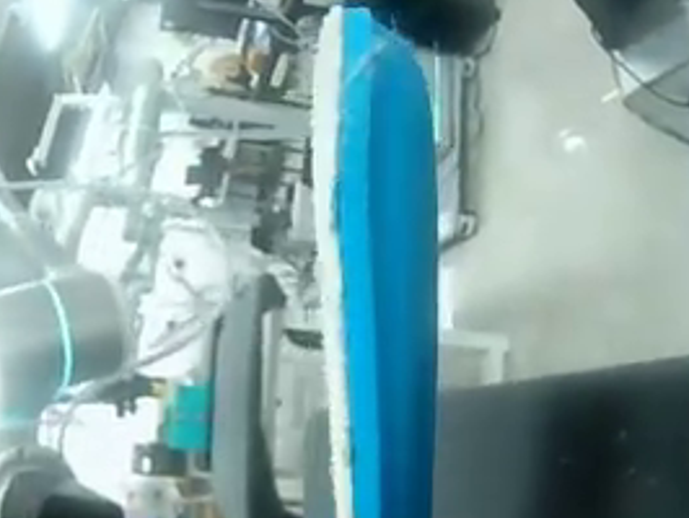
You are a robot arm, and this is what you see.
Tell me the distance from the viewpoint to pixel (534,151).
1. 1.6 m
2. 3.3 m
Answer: 1
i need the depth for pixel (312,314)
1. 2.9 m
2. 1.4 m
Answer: 2
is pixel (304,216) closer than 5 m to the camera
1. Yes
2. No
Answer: 1
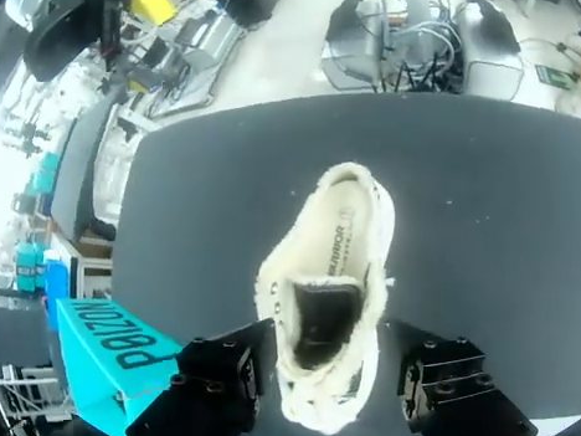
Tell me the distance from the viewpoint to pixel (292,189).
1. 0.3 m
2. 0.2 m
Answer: 1
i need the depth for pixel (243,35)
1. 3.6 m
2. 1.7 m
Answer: 2
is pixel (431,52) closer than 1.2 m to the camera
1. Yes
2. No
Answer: 1
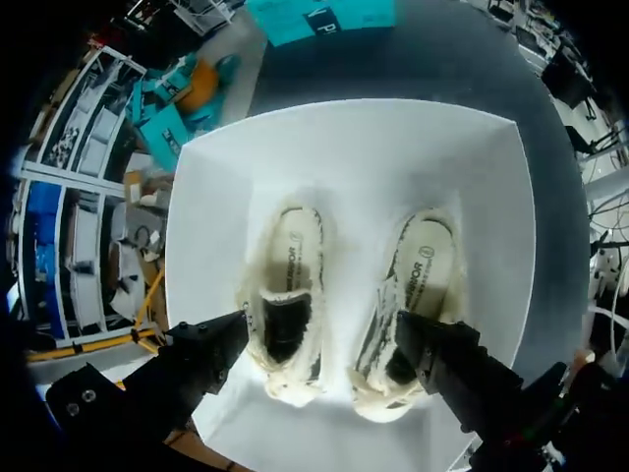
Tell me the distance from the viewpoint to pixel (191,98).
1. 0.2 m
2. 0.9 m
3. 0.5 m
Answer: 2
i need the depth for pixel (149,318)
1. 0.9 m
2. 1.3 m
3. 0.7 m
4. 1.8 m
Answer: 2
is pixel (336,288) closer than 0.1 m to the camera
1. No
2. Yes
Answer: 1
